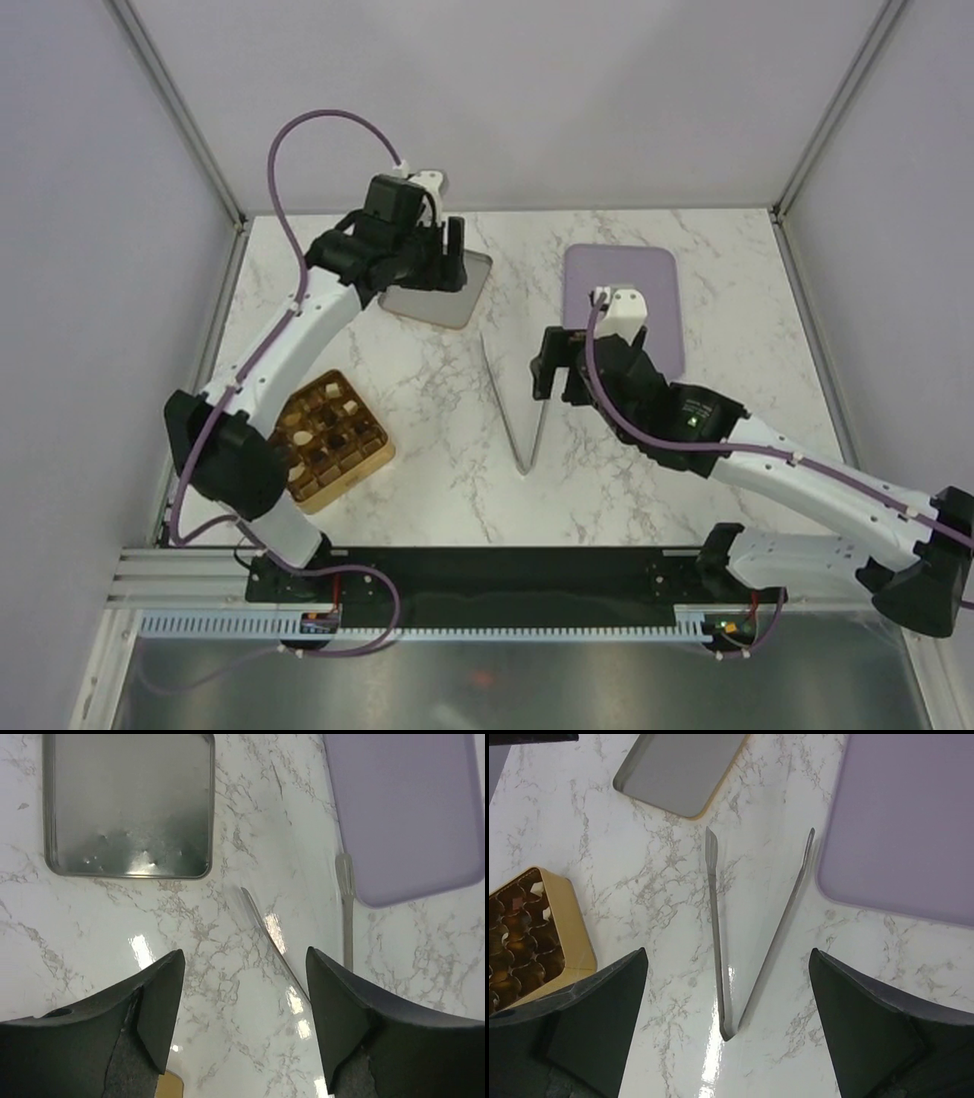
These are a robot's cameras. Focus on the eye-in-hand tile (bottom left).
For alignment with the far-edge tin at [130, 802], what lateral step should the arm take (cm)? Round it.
The horizontal offset in the image from the tool tip to the far-edge tin at [130, 802] is 14 cm to the left.

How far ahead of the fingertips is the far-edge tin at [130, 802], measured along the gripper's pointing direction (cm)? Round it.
Measured along the approach axis, the fingertips are short of the far-edge tin at [130, 802] by 24 cm.

